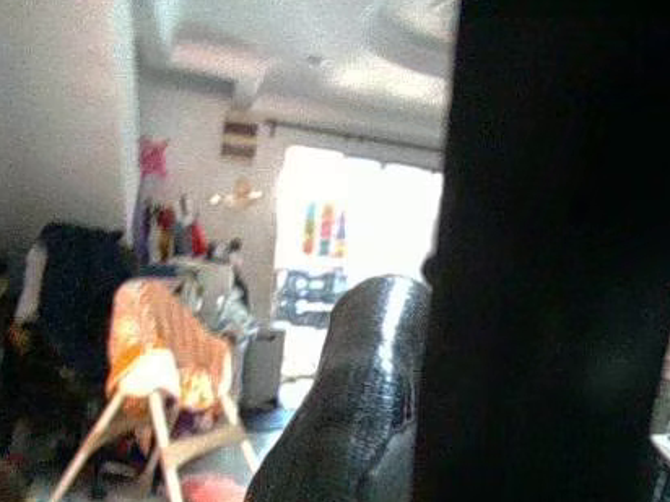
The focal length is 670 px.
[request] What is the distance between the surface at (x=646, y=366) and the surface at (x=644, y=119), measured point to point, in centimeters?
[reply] about 2.0 cm
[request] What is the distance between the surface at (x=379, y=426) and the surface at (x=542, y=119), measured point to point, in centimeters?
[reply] about 3.8 cm
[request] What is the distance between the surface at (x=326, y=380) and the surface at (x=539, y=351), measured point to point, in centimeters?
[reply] about 3.4 cm
